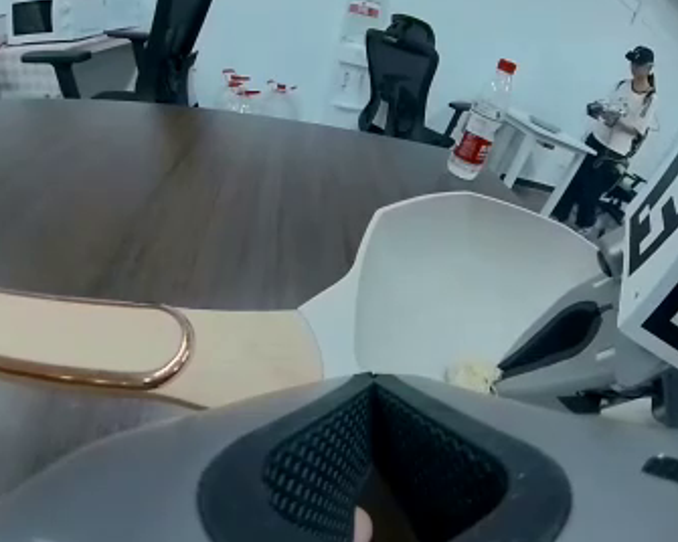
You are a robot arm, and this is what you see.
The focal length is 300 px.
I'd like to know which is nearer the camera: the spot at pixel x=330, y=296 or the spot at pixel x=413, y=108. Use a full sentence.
Depth-wise, of the spot at pixel x=330, y=296 and the spot at pixel x=413, y=108, the nearer is the spot at pixel x=330, y=296.

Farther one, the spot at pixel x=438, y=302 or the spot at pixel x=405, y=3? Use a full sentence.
When the spot at pixel x=438, y=302 and the spot at pixel x=405, y=3 are compared by camera distance, the farther is the spot at pixel x=405, y=3.

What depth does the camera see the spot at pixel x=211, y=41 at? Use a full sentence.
From the lens, the spot at pixel x=211, y=41 is about 171.9 centimetres away.

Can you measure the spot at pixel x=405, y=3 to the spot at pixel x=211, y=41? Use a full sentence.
distance from the spot at pixel x=405, y=3 to the spot at pixel x=211, y=41 is roughly 142.8 centimetres

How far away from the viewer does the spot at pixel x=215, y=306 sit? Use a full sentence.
From where the picture was taken, the spot at pixel x=215, y=306 is about 24.1 centimetres away.

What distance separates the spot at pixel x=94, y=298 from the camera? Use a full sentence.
The picture puts the spot at pixel x=94, y=298 at a depth of 21.9 centimetres.

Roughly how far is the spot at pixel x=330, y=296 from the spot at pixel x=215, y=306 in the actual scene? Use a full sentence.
The distance separating the spot at pixel x=330, y=296 and the spot at pixel x=215, y=306 is roughly 13.1 centimetres.

